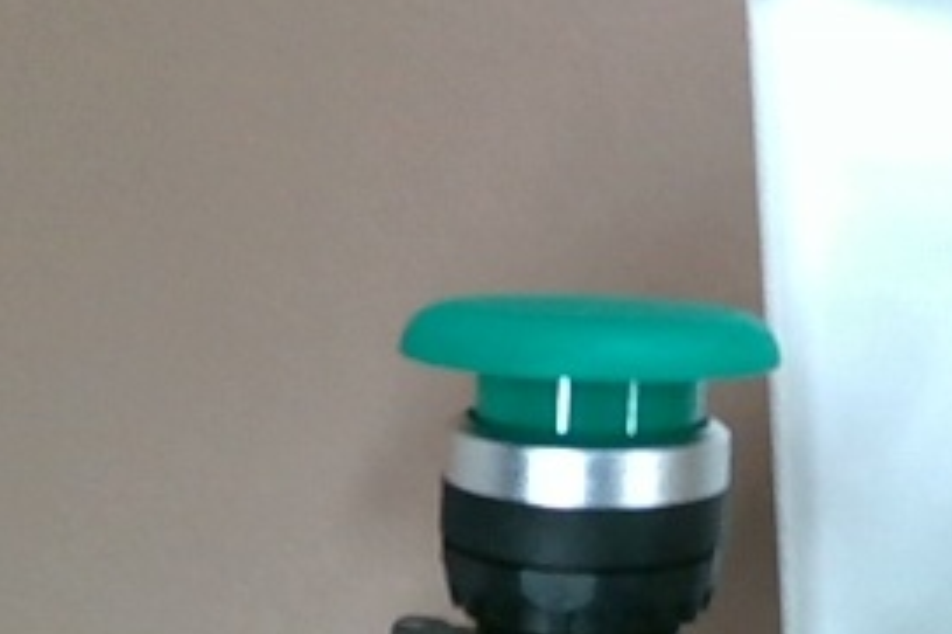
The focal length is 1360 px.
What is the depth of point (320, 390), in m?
0.396
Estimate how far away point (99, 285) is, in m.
0.402
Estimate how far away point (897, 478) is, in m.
0.322
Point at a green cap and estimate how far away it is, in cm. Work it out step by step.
Position in the image: (572, 369)
Edge pixels: (423, 363), (727, 378)
Apparent size = √((727 − 423)² + (378 − 363)²) = 304 px
Physical size ≈ 3.1 cm
Depth = focal length × physical size ÷ apparent size = 1360 × 3.1 ÷ 304 = 13.9 cm
